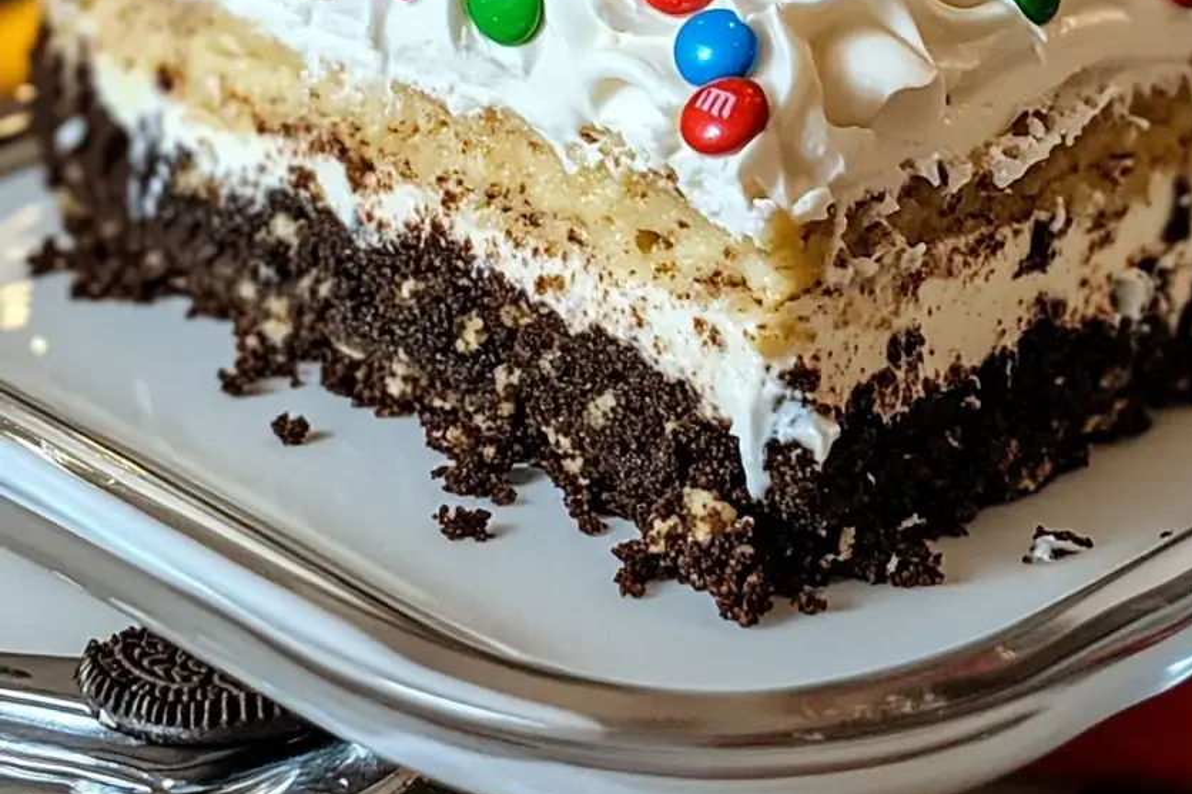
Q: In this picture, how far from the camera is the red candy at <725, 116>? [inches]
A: 16.8 in
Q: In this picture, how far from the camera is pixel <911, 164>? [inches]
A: 17.4 in
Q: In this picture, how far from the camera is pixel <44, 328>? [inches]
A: 19.7 in
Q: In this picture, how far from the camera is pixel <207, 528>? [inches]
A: 17.3 in
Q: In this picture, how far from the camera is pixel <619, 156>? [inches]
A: 17.5 in
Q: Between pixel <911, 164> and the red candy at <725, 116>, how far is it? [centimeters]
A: 3.2 cm
